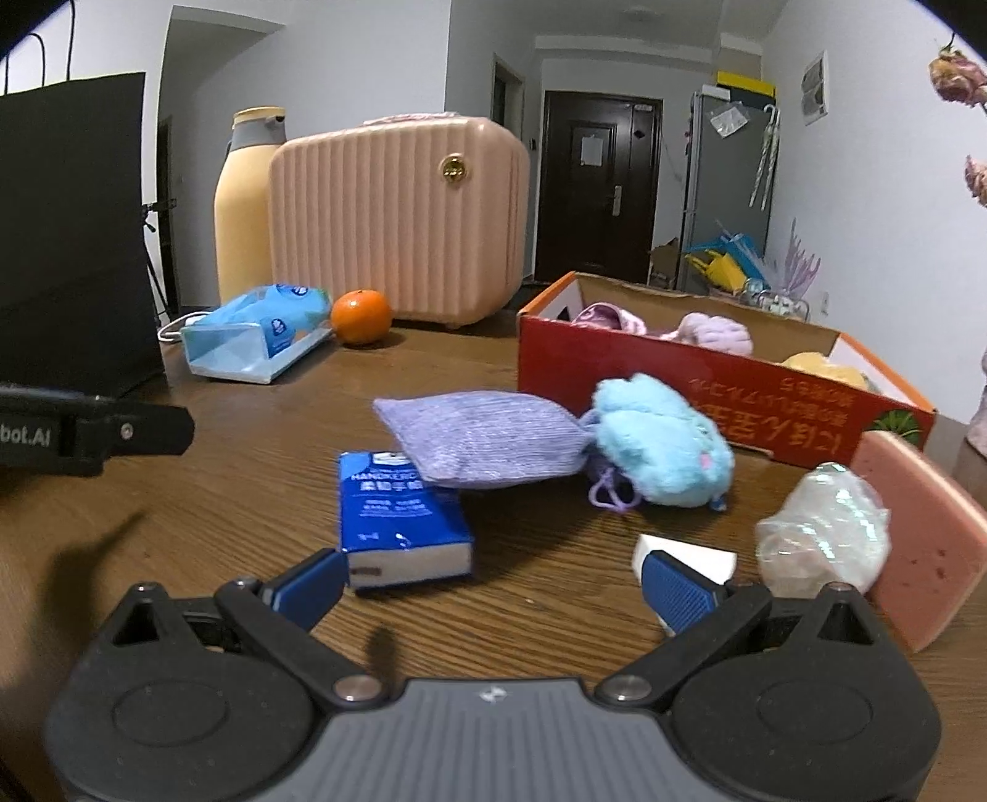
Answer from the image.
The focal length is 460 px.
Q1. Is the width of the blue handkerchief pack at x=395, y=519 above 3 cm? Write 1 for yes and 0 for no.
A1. 1

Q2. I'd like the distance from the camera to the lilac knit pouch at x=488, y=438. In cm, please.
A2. I'd say 19.1 cm.

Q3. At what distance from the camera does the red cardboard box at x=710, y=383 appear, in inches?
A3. 10.9 in or so.

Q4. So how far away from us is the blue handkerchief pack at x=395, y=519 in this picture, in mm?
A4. Estimated at 185 mm.

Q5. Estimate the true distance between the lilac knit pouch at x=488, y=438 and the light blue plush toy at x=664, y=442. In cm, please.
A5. Roughly 8.9 cm.

